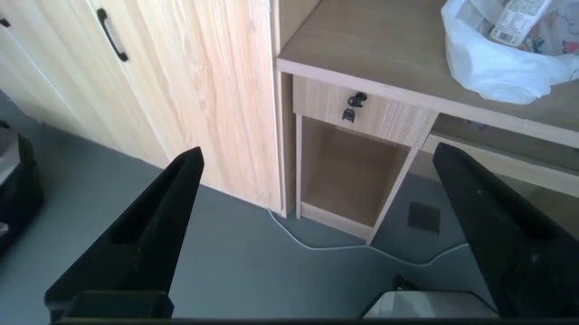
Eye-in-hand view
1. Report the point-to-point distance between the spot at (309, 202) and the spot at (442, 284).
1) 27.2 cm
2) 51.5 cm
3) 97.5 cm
2) 51.5 cm
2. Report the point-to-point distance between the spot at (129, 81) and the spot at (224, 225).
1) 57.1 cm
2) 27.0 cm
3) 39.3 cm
1) 57.1 cm
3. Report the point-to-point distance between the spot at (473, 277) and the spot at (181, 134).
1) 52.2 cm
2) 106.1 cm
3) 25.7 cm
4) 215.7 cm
2) 106.1 cm
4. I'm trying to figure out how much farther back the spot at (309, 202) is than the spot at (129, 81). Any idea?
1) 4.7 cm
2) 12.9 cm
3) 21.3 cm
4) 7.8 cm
3) 21.3 cm
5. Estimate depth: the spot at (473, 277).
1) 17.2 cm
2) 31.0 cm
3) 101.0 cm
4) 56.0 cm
3) 101.0 cm
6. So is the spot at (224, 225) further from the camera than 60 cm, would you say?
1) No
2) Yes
2) Yes
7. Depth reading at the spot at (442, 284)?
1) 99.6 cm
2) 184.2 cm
1) 99.6 cm
